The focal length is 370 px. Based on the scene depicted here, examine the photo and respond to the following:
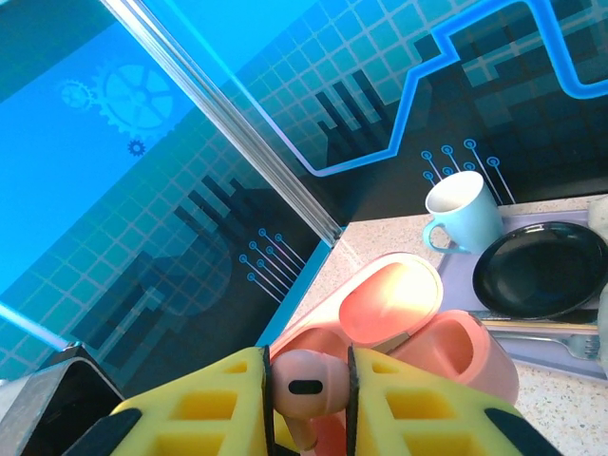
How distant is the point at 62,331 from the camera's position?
584 mm

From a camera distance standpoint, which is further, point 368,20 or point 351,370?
point 368,20

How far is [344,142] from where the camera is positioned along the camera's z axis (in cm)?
67.5

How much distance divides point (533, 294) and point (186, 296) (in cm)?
56.9

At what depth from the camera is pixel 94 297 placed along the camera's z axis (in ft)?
2.021

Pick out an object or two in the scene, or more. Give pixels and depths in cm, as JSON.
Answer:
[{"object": "case", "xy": [428, 327], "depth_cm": 10.0}, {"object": "salmon-pink earbud", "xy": [305, 380], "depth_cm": 7.8}]

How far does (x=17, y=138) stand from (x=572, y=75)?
29.84 inches

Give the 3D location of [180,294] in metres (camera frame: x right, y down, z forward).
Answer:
(-0.237, 0.117, 0.701)

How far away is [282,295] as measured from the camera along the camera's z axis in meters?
0.840

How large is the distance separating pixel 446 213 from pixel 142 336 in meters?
0.545

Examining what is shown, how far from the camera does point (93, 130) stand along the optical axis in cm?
63.3

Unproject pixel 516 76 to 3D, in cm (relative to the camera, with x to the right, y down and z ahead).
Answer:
(25.1, -18.5, 43.8)

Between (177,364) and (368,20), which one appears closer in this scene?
(368,20)

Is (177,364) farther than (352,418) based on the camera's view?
Yes

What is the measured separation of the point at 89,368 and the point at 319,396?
57mm

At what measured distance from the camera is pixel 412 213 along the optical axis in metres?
0.728

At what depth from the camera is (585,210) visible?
18.64 inches

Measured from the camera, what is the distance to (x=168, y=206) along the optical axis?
700 millimetres
